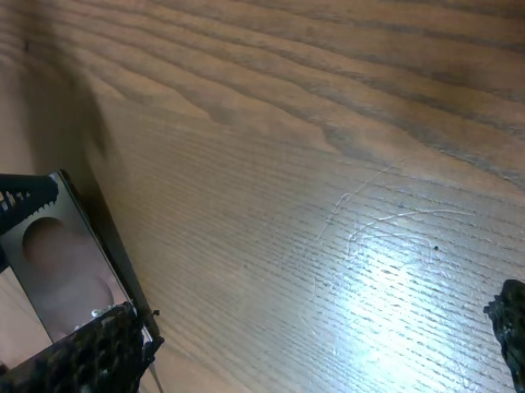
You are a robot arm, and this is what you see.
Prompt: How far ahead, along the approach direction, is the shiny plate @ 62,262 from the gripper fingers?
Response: about 17.1 cm

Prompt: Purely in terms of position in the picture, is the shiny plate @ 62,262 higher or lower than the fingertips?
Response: higher

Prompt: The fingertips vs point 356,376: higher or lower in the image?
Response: higher

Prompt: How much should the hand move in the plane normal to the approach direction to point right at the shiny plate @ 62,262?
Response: left 20.4 cm; down 10.3 cm

